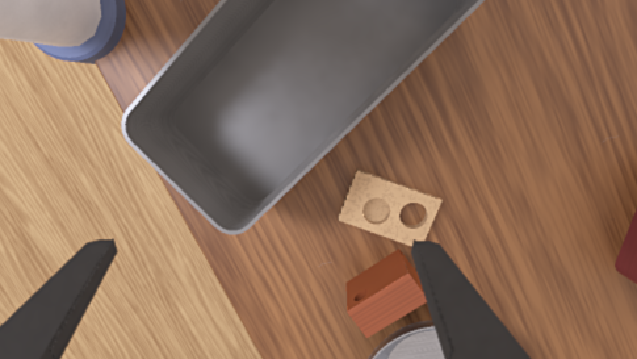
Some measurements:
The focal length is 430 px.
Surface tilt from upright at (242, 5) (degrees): 0
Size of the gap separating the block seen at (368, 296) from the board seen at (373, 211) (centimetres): 0.9
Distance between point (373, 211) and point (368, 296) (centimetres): 8.0
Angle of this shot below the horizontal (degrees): 78
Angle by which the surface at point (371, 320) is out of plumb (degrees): 90
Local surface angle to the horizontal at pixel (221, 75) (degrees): 0
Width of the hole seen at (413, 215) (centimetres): 2.5
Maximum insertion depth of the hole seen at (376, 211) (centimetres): 0.9
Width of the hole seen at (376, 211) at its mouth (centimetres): 2.5
